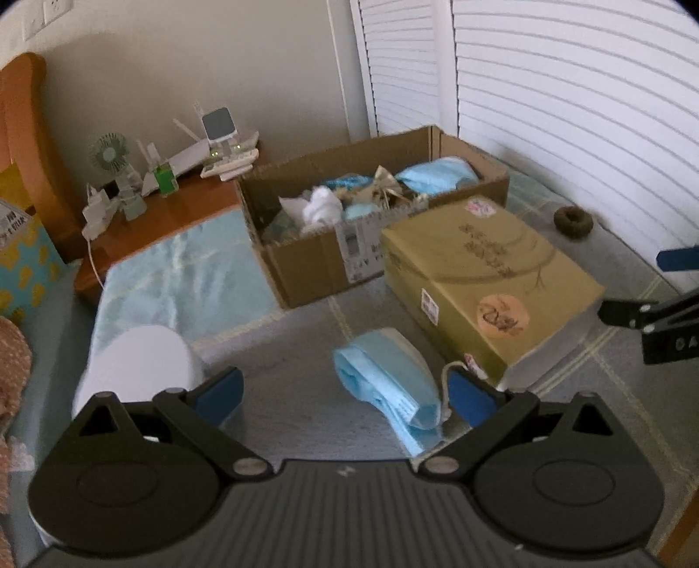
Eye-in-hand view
How far is the spot at pixel 212,312 located from the spot at pixel 534,101? I need it in millimetres. 440 mm.
From where the camera sits, does the spot at pixel 299,57 lie nearer than the face mask @ 389,385? No.
Report the point-to-point distance between the face mask @ 389,385 and the spot at pixel 332,144. I need it in millimetres. 915 mm.
